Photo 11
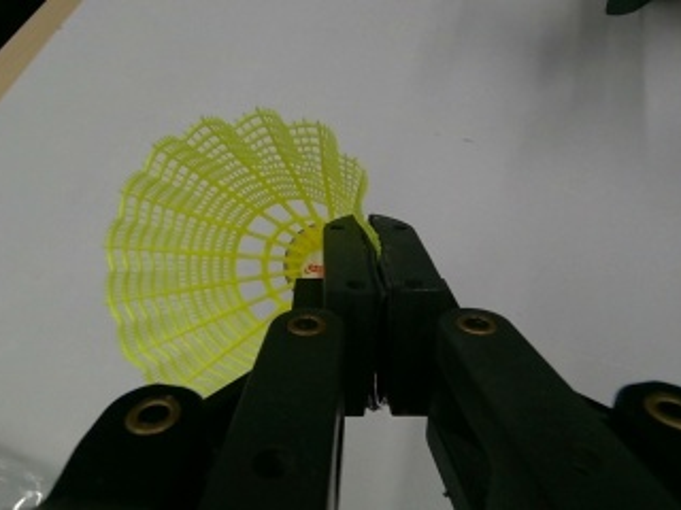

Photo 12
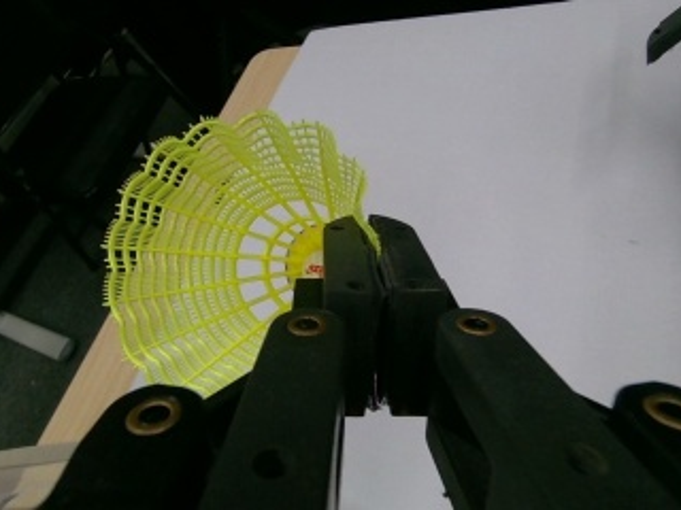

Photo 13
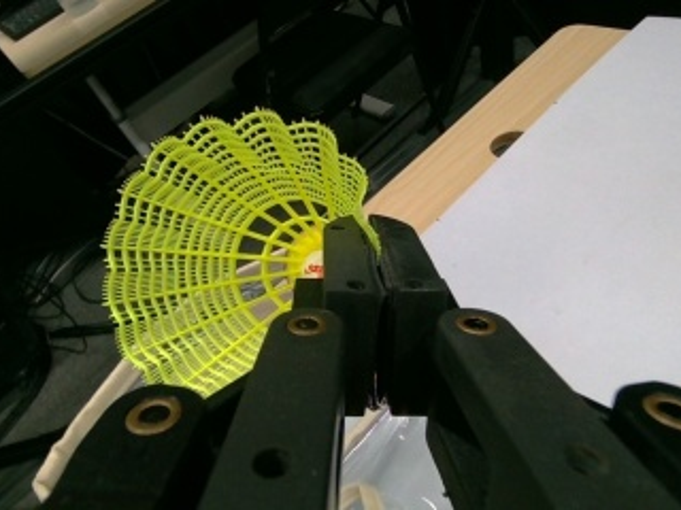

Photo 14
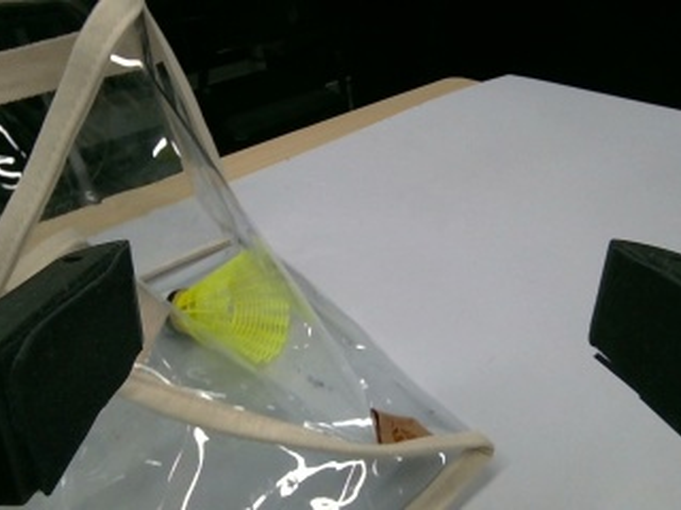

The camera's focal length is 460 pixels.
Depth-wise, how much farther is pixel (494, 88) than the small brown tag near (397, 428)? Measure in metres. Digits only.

0.419

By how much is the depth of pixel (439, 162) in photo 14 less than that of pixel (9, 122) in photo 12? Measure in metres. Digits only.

0.410

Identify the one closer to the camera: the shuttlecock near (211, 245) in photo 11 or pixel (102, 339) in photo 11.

shuttlecock near (211, 245) in photo 11

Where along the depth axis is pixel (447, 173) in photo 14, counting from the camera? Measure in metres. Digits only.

0.439

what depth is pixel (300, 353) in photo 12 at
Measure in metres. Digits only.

0.069

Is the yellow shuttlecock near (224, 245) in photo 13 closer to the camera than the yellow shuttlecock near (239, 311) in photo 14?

Yep

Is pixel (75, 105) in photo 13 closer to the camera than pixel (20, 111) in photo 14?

Nope

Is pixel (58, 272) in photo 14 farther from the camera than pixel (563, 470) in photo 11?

Yep

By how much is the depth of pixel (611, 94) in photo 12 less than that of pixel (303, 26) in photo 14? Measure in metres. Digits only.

0.741

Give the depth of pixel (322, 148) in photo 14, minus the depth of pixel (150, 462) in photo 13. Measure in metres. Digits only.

0.443

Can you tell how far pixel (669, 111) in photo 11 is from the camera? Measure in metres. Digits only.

0.268

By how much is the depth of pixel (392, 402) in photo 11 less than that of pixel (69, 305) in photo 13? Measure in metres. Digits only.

1.445

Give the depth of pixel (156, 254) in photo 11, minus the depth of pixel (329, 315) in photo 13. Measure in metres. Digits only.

0.075

